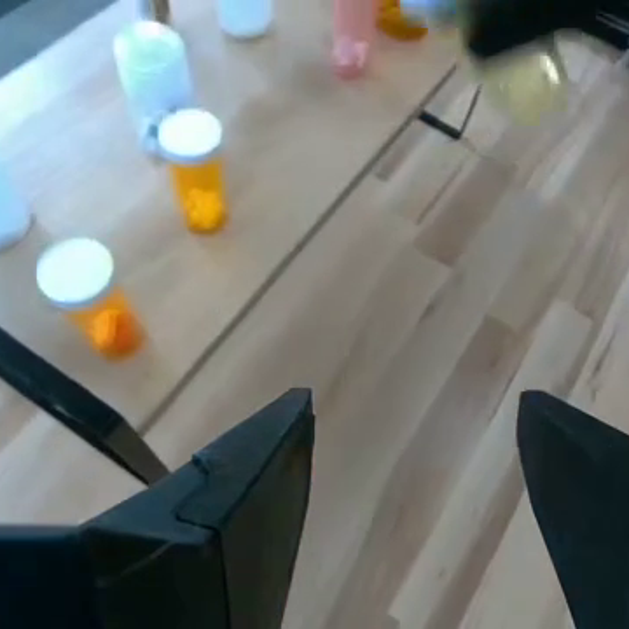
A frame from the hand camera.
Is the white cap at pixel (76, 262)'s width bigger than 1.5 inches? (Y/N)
N
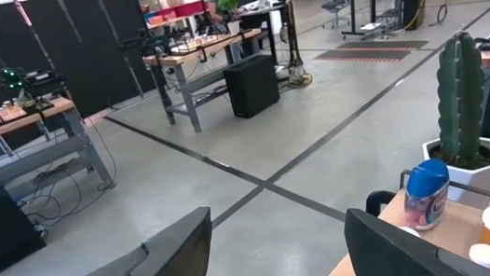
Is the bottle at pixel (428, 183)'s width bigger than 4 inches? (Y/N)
N
